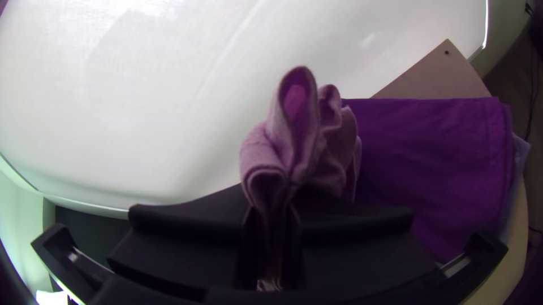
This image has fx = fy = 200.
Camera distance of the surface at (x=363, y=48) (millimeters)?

276

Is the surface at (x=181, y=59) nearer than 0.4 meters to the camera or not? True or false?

True

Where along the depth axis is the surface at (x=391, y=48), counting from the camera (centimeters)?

27.7

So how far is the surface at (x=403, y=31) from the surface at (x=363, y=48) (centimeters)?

8.6

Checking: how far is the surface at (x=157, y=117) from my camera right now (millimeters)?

319

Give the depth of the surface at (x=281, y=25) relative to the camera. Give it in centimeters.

22.4

